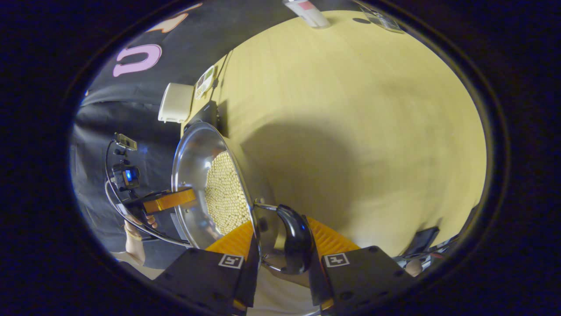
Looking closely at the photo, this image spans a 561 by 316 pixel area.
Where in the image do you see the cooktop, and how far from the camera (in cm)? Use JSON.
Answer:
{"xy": [207, 115], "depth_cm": 33.4}

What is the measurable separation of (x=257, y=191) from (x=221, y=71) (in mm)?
542

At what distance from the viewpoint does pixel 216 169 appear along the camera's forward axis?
25.3 centimetres

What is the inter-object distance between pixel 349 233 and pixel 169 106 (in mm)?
832

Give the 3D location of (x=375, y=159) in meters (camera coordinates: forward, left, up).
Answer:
(0.170, -0.134, 0.003)

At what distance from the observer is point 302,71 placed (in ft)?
0.734

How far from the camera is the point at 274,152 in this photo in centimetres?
27.3

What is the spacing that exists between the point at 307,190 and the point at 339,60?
0.910ft

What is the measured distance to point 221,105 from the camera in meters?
0.385

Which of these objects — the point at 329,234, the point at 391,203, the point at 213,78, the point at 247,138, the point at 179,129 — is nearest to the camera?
the point at 329,234

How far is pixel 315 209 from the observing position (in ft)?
0.748

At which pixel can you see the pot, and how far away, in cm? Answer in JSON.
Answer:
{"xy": [195, 163], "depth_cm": 26.7}

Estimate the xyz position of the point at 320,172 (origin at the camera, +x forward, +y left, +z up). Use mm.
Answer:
(222, -63, -20)

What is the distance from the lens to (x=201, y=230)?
0.250 meters

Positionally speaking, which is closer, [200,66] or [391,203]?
[391,203]

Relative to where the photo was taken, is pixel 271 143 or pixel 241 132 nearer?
pixel 271 143

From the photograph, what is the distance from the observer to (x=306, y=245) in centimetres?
9.0

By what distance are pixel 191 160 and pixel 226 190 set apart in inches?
4.75

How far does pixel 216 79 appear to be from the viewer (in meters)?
0.369
